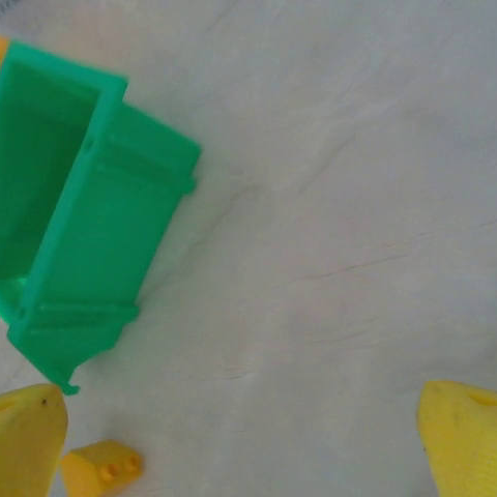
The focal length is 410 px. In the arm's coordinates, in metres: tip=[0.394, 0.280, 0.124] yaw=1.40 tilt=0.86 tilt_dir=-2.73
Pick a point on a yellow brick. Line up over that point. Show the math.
Yellow brick: at (105, 467)
Going straight down, the gripper lands at: (369, 373)
Error right in the image ~ -0.146 m
Error up in the image ~ -0.055 m
Image right, in the arm's axes = (cos(yaw), sin(yaw)) = (cos(1.40), sin(1.40)) = (0.170, 0.985)
Image up, in the arm's axes = (-sin(yaw), cos(yaw)) = (-0.985, 0.170)
Move = error right * image right + error up * image up = -0.146 * (0.170, 0.985) + (-0.055) * (-0.985, 0.170) = (0.029, -0.153) m
New position = tip + move = (0.394, 0.280) + (0.029, -0.153) = (0.423, 0.127) m
Distance to move = sqrt(0.029**2 + (-0.153)**2) = 0.156 m
Lined up to begin with (within 0.02 m)? 0.156 >= 0.02, so no
